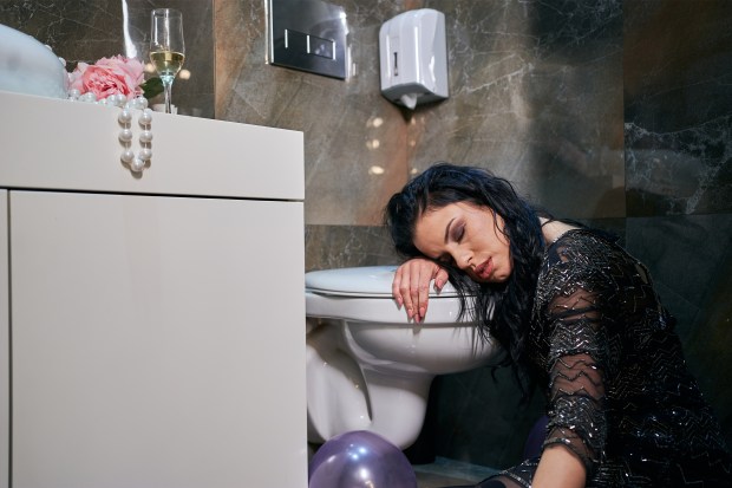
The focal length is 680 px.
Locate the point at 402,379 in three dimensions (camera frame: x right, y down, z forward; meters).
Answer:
(0.07, 0.28, 1.39)

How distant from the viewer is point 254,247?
1.10 metres

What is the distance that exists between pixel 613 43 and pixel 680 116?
261 mm

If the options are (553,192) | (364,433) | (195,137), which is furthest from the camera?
(553,192)

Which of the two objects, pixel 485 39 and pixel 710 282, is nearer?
pixel 710 282

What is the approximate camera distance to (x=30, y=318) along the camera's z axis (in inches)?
34.3

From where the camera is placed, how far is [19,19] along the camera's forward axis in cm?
138

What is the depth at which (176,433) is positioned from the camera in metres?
1.01

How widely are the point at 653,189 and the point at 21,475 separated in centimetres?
140

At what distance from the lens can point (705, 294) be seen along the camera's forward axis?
152 centimetres

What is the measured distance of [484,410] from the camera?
6.21ft

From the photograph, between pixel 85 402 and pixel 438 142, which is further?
pixel 438 142

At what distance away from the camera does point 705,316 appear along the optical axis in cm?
152

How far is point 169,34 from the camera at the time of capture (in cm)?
128

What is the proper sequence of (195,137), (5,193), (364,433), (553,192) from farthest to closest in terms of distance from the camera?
1. (553,192)
2. (364,433)
3. (195,137)
4. (5,193)

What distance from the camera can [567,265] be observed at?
100 cm

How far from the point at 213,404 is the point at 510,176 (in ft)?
3.67

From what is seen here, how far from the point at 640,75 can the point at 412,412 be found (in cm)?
97

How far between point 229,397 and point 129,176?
374 mm

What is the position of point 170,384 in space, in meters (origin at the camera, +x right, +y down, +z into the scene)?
(-0.29, 0.21, 1.00)

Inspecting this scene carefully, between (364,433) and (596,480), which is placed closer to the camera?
(596,480)

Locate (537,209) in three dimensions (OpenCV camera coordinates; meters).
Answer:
(0.34, -0.07, 1.32)

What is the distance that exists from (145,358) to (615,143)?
4.04 ft
